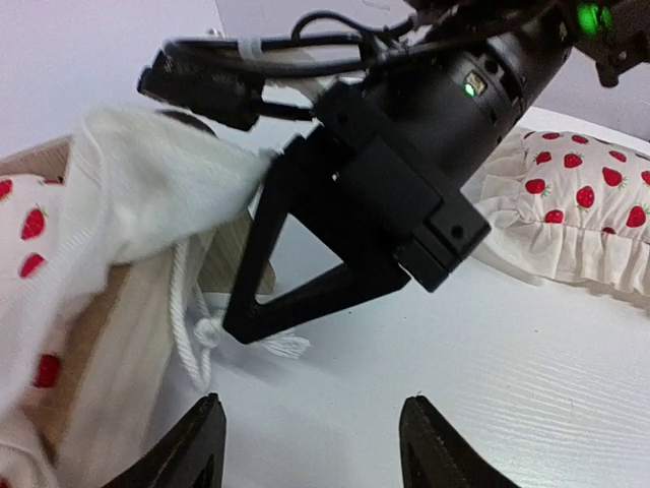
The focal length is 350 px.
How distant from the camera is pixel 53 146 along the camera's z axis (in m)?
0.189

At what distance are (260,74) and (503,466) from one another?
8.94 inches

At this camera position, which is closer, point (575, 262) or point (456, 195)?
point (456, 195)

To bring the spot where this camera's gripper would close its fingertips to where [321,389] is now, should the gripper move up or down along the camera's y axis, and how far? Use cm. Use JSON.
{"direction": "down", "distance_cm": 4.1}

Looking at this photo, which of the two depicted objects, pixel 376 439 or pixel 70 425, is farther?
pixel 376 439

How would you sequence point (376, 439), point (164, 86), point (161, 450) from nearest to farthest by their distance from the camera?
1. point (161, 450)
2. point (164, 86)
3. point (376, 439)

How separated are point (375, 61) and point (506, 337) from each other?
186 mm

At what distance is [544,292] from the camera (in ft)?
0.691

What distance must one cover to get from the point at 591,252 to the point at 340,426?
0.212 metres

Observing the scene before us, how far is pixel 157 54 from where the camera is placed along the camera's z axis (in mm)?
120

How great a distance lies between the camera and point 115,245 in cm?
10.4

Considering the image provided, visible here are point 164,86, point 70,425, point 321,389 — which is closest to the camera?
point 70,425

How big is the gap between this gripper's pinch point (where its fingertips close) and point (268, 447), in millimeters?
115

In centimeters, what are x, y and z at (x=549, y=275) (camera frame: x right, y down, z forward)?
(17.1, 2.7, 21.1)

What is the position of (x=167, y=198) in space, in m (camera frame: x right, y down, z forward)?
(-0.049, -0.013, 0.108)

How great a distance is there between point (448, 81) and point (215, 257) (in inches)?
6.71

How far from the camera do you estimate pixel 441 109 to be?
0.109 meters

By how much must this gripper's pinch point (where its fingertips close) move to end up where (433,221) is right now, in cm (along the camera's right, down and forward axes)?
(3.4, -5.8, 0.2)

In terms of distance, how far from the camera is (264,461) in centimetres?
17.4

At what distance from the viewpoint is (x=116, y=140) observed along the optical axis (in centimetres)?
9.5

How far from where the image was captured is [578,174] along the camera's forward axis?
0.208 metres

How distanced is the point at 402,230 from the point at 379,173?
0.018 meters

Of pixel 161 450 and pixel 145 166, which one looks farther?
pixel 145 166

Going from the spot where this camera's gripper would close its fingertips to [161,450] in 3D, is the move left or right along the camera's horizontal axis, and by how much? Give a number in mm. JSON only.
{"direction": "left", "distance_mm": 34}

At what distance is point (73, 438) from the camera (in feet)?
0.275

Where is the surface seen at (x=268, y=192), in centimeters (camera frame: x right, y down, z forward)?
(-1.6, -1.6, 12.1)

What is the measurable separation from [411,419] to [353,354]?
0.440 feet
